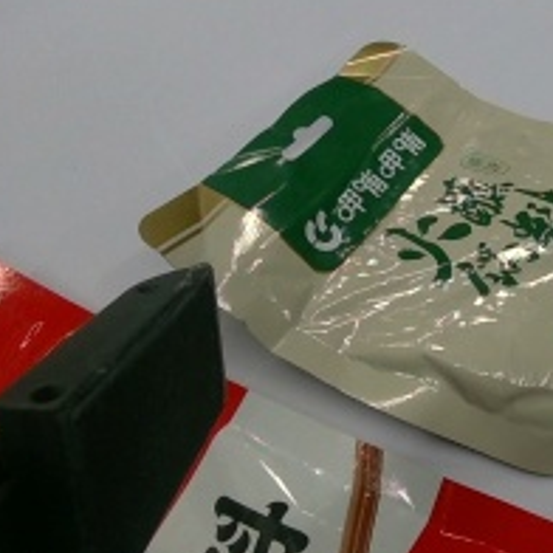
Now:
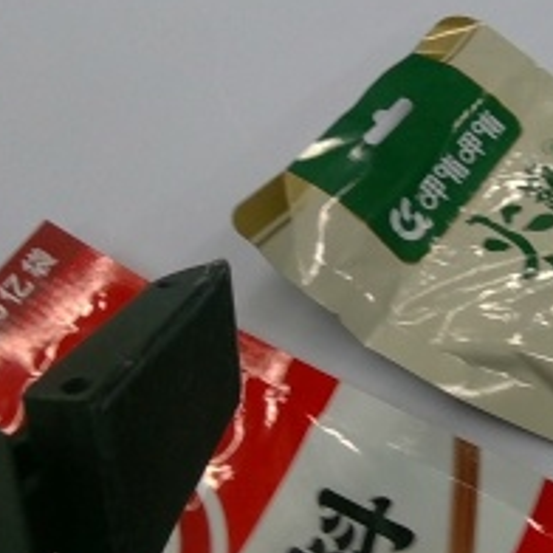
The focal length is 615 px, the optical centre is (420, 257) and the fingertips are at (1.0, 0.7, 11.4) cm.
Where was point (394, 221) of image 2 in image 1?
[309, 233]
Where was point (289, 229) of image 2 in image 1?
[199, 240]
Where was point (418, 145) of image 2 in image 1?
[337, 160]
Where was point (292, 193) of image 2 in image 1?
[205, 205]
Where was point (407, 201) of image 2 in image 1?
[323, 214]
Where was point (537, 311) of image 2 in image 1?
[446, 316]
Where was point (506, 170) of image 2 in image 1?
[425, 184]
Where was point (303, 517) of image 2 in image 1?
[199, 526]
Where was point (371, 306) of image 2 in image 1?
[280, 314]
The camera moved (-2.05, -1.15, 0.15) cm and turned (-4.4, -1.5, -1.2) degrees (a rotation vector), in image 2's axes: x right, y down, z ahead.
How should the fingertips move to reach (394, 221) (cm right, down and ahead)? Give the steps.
In image 1: (309, 233)
Lens distortion: small
With the camera's turn undone = (309, 233) rotated by (4.4, 1.5, 1.2) degrees = (326, 184)
Shift in x = 326 - 394 = -68 px
Pixels from centre = 326 - 420 = -94 px
Depth = (focal length * move right - pixels from centre * move ahead) / shift = (615 * (-2.05) - (-94) * 0.15) / (-68) = (-1260.75 - (-14.1)) / (-68) = -1246.65 / (-68) = 18.3 cm
Right of the camera = (x - centre x) * depth / focal length = (394 - 420) * 18.3 / 615 = -0.8 cm
Down from the camera = (y - centre y) * depth / focal length = (221 - 257) * 18.3 / 615 = -1.1 cm
From the fingertips = (right, down, depth) - fingertips = (-0.8, -1.1, 18.3) - (1.0, 0.7, 11.4) = (-1.8, -1.8, 6.9) cm
Would closing now pinch that exact spot? no
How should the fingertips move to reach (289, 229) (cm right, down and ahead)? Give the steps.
In image 1: (199, 240)
Lens distortion: small
With the camera's turn undone = (199, 240) rotated by (4.4, 1.5, 1.2) degrees = (217, 188)
Shift in x = 217 - 289 = -72 px
Pixels from centre = 217 - 420 = -203 px
Depth = (focal length * move right - pixels from centre * move ahead) / shift = (615 * (-2.05) - (-203) * 0.15) / (-72) = (-1260.75 - (-30.45)) / (-72) = -1230.3 / (-72) = 17.1 cm
Right of the camera = (x - centre x) * depth / focal length = (289 - 420) * 17.1 / 615 = -3.6 cm
Down from the camera = (y - centre y) * depth / focal length = (229 - 257) * 17.1 / 615 = -0.8 cm
From the fingertips = (right, down, depth) - fingertips = (-3.6, -0.8, 17.1) - (1.0, 0.7, 11.4) = (-4.6, -1.5, 5.7) cm
Would closing now pinch that exact spot? no
